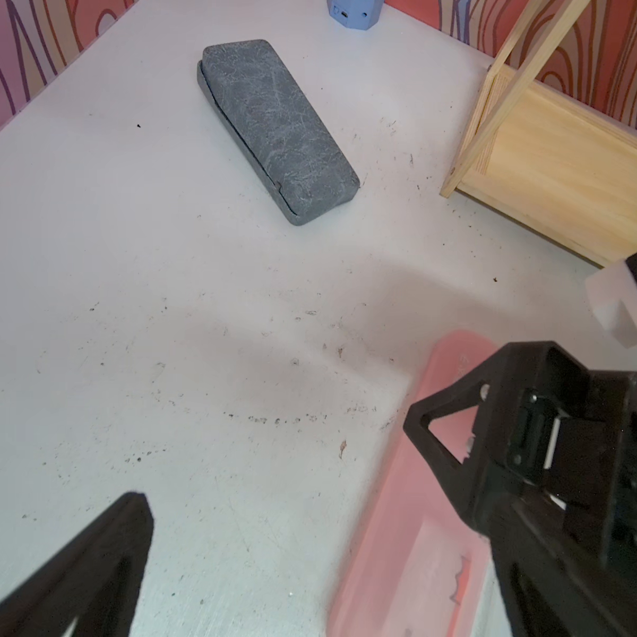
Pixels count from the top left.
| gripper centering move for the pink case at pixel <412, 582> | 5.4 centimeters right; 14.8 centimeters down |
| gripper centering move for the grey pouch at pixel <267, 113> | 4.6 centimeters left; 9.3 centimeters up |
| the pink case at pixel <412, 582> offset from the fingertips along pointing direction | 6.2 centimeters |
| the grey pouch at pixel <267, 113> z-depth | 28.7 centimeters |
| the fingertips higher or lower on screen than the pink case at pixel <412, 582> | higher |
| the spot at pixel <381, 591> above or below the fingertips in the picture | below |
